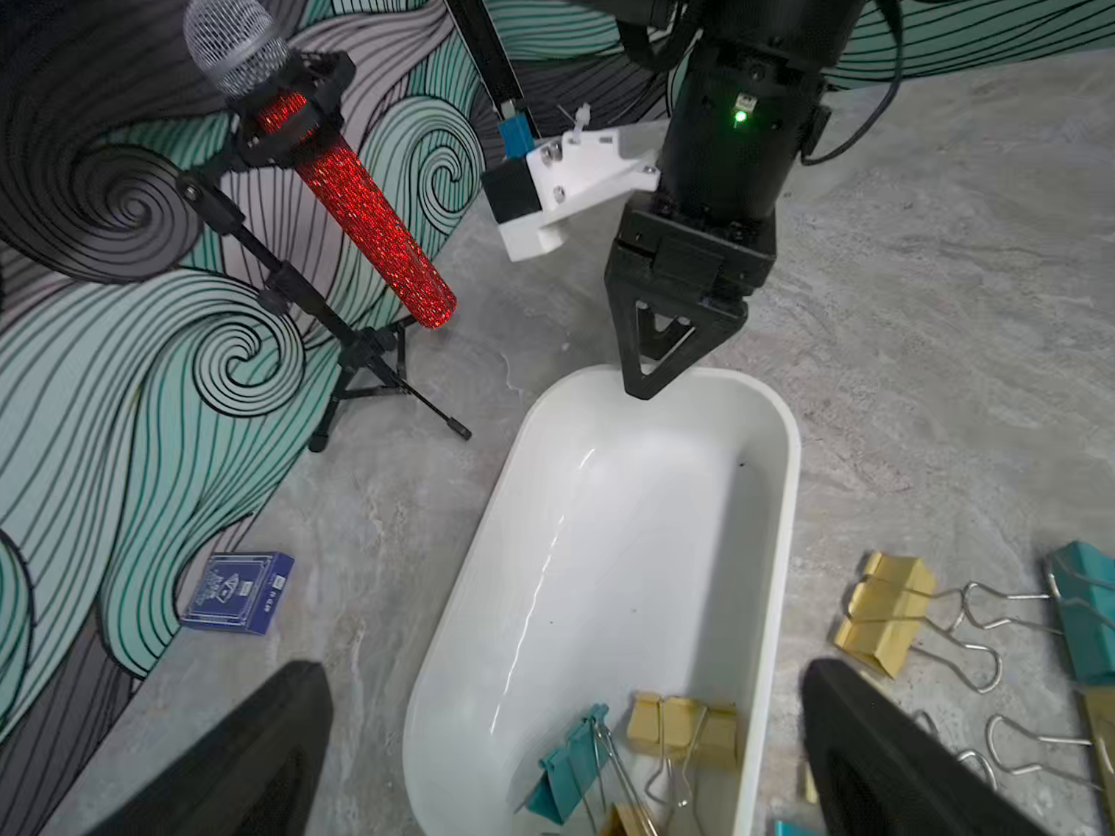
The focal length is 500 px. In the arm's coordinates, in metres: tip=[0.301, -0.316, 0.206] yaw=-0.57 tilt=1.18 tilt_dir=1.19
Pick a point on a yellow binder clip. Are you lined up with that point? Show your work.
Yellow binder clip: at (892, 596)
Going straight down, the gripper lands at: (727, 767)
Error right in the image ≈ 0.090 m
Error up in the image ≈ 0.059 m
Image right, in the arm's axes = (cos(yaw), sin(yaw)) = (cos(-0.57), sin(-0.57)) = (0.842, -0.540)
Image up, in the arm's axes = (-sin(yaw), cos(yaw)) = (0.540, 0.842)
Move = error right × image right + error up × image up = 0.090 × (0.842, -0.540) + 0.059 × (0.540, 0.842) = (0.108, 0.001) m
Goal = tip + move = (0.301, -0.316) + (0.108, 0.001) = (0.409, -0.315) m
Distance to move = √(0.108² + 0.001²) = 0.108 m
Lined up (within 0.02 m)? 0.108 ≥ 0.02, so no
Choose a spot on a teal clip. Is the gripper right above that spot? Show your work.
Teal clip: at (1094, 581)
Going straight down, the gripper lands at: (727, 767)
Error right in the image ≈ 0.164 m
Error up in the image ≈ 0.055 m
Image right, in the arm's axes = (cos(yaw), sin(yaw)) = (cos(-0.57), sin(-0.57)) = (0.842, -0.540)
Image up, in the arm's axes = (-sin(yaw), cos(yaw)) = (0.540, 0.842)
Move = error right × image right + error up × image up = 0.164 × (0.842, -0.540) + 0.055 × (0.540, 0.842) = (0.168, -0.042) m
Goal = tip + move = (0.301, -0.316) + (0.168, -0.042) = (0.469, -0.358) m
Distance to move = √(0.168² + (-0.042)²) = 0.173 m
Lined up (within 0.02 m)? 0.173 ≥ 0.02, so no
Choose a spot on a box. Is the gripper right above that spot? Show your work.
Box: at (244, 578)
Going straight down, the gripper lands at: (727, 767)
Error right in the image ≈ -0.370 m
Error up in the image ≈ 0.133 m
Image right, in the arm's axes = (cos(yaw), sin(yaw)) = (cos(-0.57), sin(-0.57)) = (0.842, -0.540)
Image up, in the arm's axes = (-sin(yaw), cos(yaw)) = (0.540, 0.842)
Move = error right × image right + error up × image up = -0.370 × (0.842, -0.540) + 0.133 × (0.540, 0.842) = (-0.240, 0.312) m
Goal = tip + move = (0.301, -0.316) + (-0.240, 0.312) = (0.061, -0.004) m
Distance to move = √((-0.240)² + 0.312²) = 0.394 m
Lined up (within 0.02 m)? 0.394 ≥ 0.02, so no
